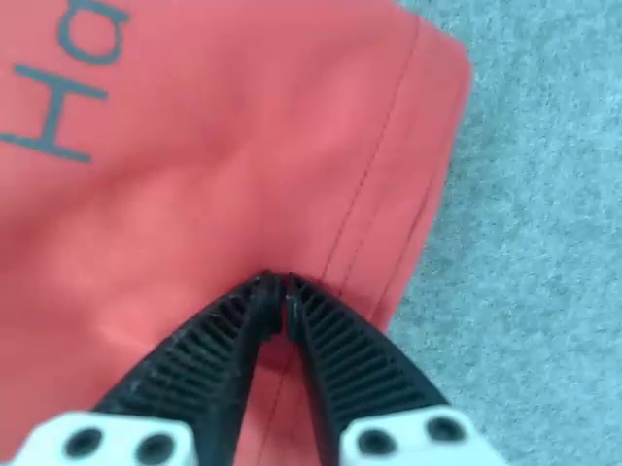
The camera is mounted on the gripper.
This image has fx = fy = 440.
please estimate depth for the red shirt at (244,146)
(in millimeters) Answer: Close to 151 millimeters.
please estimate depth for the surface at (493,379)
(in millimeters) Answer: Close to 226 millimeters.
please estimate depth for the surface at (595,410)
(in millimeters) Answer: Close to 240 millimeters.
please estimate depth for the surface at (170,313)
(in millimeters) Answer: Close to 152 millimeters.
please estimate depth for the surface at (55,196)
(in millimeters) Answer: Close to 140 millimeters.
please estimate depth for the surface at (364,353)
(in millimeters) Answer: Close to 99 millimeters.
